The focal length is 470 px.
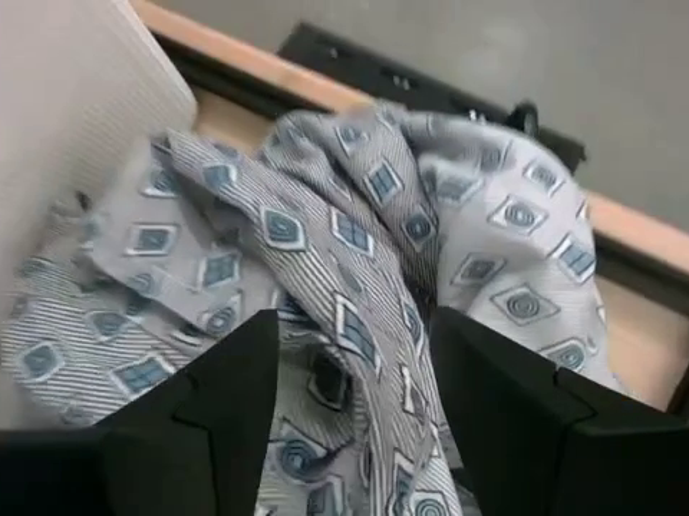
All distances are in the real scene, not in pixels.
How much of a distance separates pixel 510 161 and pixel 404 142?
0.06 meters

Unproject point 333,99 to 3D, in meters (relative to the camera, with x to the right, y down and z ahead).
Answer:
(-0.007, -0.102, 0.302)

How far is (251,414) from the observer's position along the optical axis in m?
0.08

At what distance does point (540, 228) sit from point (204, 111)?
238mm

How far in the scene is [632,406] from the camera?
6.5 centimetres

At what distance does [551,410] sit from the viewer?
0.06m

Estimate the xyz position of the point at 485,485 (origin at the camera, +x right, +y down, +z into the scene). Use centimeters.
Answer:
(2.5, 4.0, 8.3)

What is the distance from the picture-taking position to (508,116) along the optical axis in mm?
301

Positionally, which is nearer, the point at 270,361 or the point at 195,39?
the point at 270,361

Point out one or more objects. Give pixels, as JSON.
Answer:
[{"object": "grey patterned cloth", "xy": [366, 231]}]

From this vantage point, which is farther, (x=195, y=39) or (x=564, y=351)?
(x=195, y=39)

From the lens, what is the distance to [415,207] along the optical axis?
229 millimetres

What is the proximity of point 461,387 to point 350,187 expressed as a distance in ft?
0.52

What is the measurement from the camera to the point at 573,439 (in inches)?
2.34

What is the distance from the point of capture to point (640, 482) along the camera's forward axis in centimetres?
4.9

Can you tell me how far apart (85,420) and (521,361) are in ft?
0.53

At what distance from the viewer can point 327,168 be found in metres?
0.23

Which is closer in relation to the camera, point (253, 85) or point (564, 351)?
point (564, 351)
